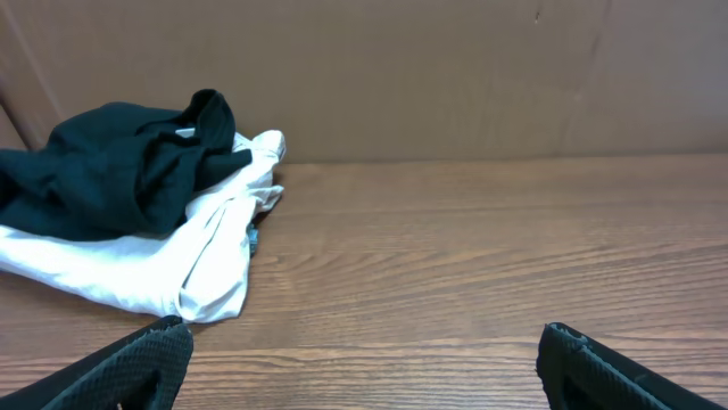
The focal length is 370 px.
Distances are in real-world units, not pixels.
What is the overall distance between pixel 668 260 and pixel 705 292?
1.88 inches

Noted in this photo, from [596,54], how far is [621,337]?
42.7cm

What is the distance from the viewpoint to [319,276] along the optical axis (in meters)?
0.374

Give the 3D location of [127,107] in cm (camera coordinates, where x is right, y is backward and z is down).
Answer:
(-29.5, -45.6, -12.2)

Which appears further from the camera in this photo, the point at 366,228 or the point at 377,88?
the point at 377,88

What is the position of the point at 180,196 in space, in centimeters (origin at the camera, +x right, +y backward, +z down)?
(-17.5, -34.9, -0.9)

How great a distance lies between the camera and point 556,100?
22.73 inches

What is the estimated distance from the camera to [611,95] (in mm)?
577

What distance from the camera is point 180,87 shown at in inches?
21.59

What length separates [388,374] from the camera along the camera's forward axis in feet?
0.908

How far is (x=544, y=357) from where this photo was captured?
94mm

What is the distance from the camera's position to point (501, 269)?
0.379 m

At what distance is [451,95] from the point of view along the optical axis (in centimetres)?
56.5

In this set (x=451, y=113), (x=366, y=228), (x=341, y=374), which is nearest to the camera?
(x=341, y=374)

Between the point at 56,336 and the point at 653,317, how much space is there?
514mm

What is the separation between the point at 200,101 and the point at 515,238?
0.419m

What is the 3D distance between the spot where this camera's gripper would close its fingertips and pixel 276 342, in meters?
0.234

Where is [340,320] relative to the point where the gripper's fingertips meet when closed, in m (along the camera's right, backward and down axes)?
(-0.021, -0.228, 0.067)

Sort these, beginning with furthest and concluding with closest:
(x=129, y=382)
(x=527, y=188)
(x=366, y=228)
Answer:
(x=527, y=188) → (x=366, y=228) → (x=129, y=382)

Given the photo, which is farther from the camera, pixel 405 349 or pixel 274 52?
pixel 274 52

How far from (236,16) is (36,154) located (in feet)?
0.934

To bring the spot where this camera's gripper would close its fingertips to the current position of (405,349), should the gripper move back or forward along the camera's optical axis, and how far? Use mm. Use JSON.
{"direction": "forward", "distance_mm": 201}

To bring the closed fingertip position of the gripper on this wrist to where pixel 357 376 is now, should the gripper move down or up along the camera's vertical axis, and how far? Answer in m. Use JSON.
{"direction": "down", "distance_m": 0.094}

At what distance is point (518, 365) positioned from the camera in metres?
0.281

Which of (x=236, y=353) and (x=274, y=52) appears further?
(x=274, y=52)

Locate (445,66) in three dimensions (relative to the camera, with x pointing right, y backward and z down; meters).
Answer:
(0.117, -0.539, -0.203)

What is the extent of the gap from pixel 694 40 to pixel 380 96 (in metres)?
0.465
